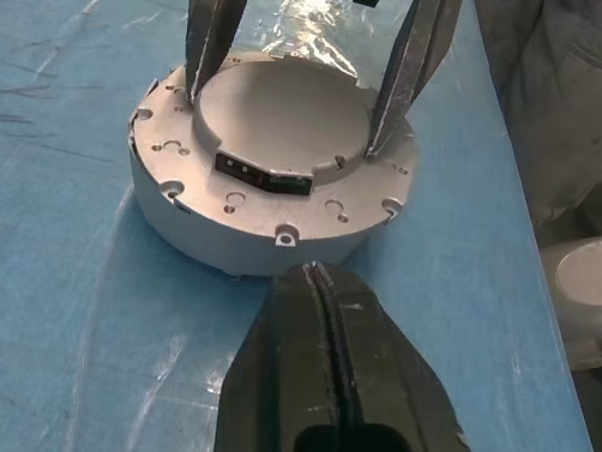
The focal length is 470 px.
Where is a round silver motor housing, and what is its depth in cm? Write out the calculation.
Pixel: (254, 179)
Edges: (132, 164), (414, 164)
Size in pixels = 414 - 132 = 282 px
True size ≈ 8.9 cm
Distance from the camera = focal length · true size / size in pixels = 470 · 8.9 / 282 = 14.8 cm
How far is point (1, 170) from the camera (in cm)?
17.8
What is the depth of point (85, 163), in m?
0.186
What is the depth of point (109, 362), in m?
0.136
